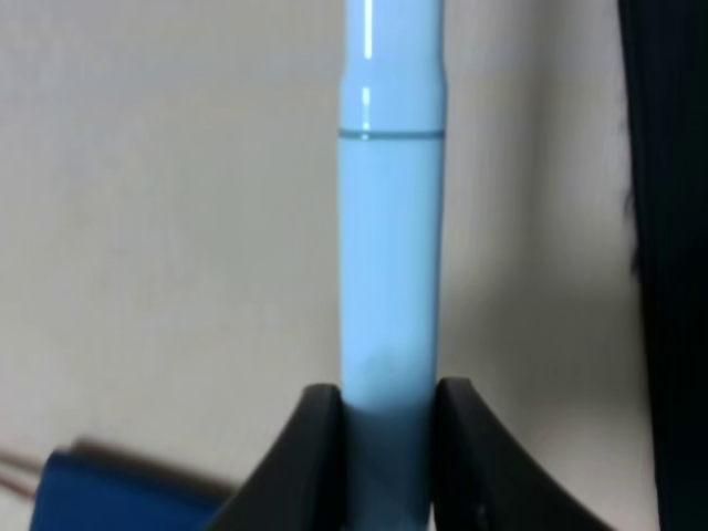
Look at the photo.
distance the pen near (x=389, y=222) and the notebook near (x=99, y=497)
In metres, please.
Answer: 0.160 metres
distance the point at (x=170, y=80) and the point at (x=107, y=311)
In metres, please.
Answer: 0.068 metres
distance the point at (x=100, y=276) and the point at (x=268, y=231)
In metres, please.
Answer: 0.050 metres
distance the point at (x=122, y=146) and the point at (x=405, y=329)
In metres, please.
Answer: 0.115 metres
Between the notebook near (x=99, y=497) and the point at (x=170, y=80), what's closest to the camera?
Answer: The point at (x=170, y=80)
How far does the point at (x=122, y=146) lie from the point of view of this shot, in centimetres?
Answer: 17.8 centimetres
